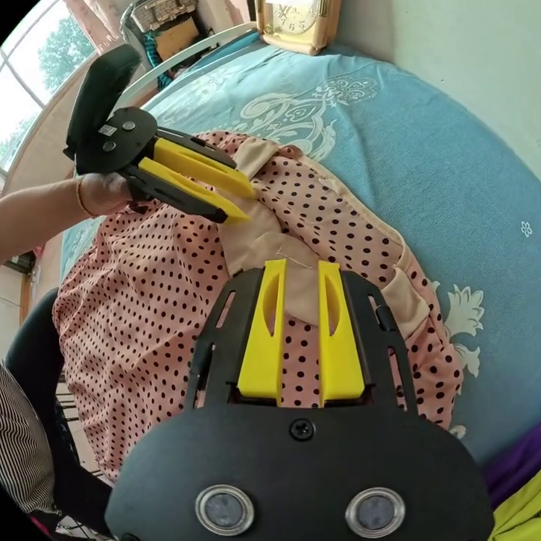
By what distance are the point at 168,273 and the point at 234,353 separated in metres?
0.241

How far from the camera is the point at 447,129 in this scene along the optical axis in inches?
7.86

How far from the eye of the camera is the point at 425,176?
0.653 feet

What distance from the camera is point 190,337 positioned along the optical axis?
0.234 metres

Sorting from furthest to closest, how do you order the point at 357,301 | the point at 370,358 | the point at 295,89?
the point at 295,89
the point at 357,301
the point at 370,358

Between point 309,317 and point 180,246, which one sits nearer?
point 309,317

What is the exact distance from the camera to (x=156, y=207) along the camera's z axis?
315mm

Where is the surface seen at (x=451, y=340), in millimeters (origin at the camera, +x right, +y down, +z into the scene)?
(180, 74, 151)

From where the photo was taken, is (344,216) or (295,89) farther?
(295,89)

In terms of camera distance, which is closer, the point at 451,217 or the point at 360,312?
the point at 360,312

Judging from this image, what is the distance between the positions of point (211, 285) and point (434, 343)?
0.242 m

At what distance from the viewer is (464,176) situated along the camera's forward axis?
0.178 meters

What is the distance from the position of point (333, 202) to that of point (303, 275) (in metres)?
0.090

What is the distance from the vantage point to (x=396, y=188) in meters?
0.209

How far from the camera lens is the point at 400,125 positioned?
228 mm

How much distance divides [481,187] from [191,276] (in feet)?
1.296

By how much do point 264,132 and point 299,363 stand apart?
1.132 feet

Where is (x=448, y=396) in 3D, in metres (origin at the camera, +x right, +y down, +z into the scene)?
(0.155, 0.117, 0.120)

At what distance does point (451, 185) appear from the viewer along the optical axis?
0.184 metres

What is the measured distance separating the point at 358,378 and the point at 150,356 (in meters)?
0.273

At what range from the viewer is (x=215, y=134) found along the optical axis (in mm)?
314

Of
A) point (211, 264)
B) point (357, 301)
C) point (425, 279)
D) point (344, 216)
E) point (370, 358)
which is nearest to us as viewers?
point (370, 358)

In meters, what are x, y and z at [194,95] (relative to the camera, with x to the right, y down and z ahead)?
(-0.234, -0.484, 0.449)
